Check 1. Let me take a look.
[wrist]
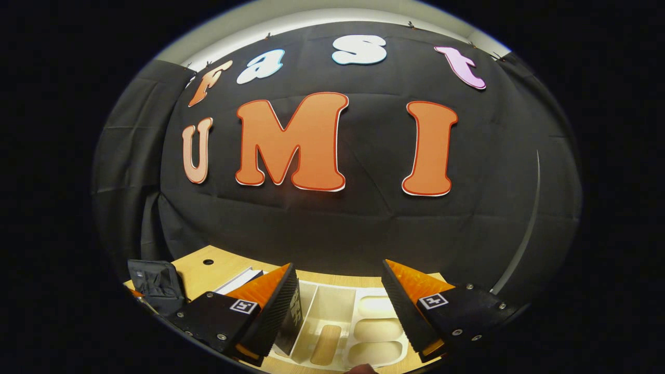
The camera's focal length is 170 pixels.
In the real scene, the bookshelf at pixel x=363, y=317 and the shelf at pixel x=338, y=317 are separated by 0.127 m, point to point.
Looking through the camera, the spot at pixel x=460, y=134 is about 0.340 m away.
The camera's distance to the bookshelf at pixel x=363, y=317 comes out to 0.198 m.
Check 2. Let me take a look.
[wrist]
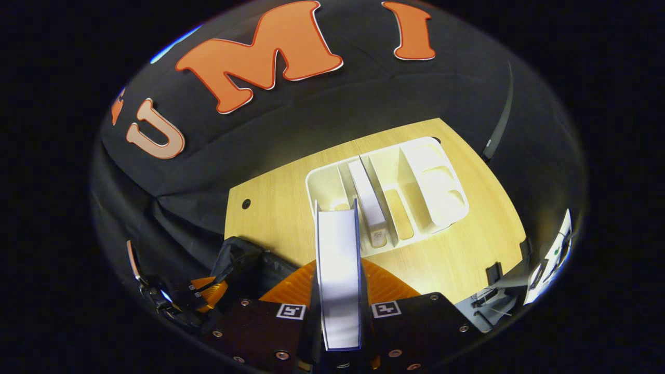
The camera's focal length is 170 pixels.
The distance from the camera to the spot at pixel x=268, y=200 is 0.629 m.
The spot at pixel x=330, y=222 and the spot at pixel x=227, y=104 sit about 0.446 m from each other.
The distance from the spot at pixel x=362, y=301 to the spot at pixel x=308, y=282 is 0.046 m.
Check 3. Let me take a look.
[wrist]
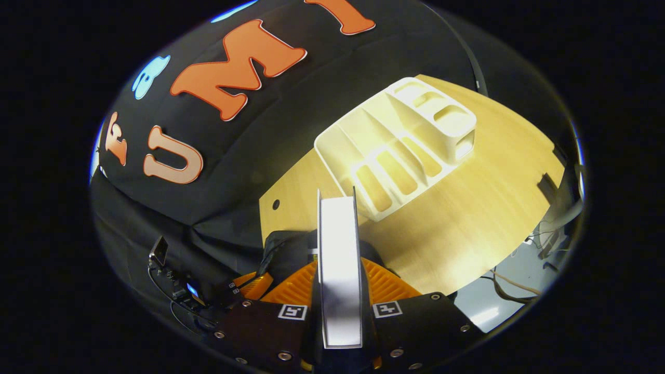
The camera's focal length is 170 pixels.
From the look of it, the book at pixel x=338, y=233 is 0.129 m from the camera.
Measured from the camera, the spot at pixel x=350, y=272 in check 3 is 0.110 m away.
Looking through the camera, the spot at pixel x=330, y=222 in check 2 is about 0.127 m away.
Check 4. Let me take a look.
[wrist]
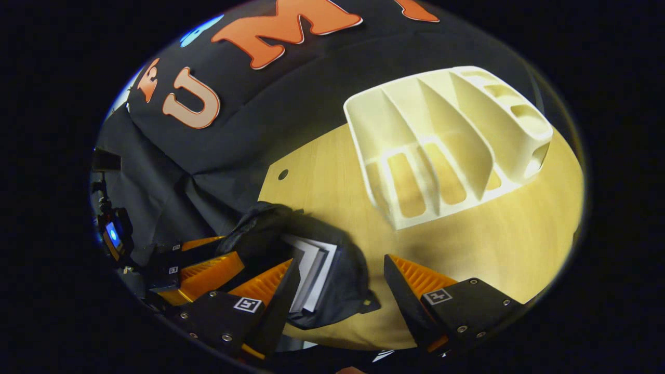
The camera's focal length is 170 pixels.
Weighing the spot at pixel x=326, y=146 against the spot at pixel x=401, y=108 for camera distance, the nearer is the spot at pixel x=401, y=108.
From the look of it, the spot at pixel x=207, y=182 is 0.649 m from the camera.
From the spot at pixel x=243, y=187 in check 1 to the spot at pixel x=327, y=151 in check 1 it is 0.308 m.
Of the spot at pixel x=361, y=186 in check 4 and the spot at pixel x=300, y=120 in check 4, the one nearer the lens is the spot at pixel x=361, y=186 in check 4.
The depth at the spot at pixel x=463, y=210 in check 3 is 0.298 m.
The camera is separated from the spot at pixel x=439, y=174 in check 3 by 0.359 m.
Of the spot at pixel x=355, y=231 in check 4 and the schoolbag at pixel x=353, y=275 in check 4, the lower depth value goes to the schoolbag at pixel x=353, y=275 in check 4.
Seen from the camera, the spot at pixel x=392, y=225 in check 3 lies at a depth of 0.399 m.
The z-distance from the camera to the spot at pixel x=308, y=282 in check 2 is 0.106 m.
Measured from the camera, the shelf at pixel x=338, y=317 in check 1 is 0.278 m away.
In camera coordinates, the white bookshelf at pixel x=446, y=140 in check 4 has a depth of 0.277 m.
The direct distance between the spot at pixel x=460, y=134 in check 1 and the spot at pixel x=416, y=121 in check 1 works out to 0.149 m.
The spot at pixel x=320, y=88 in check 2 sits 0.362 m from the camera.
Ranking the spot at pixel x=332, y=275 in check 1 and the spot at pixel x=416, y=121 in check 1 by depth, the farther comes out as the spot at pixel x=332, y=275 in check 1.
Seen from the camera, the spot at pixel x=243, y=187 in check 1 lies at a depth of 0.490 m.
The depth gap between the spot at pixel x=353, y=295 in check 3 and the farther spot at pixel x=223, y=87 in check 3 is 0.207 m.
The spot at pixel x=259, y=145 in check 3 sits 0.568 m from the camera.
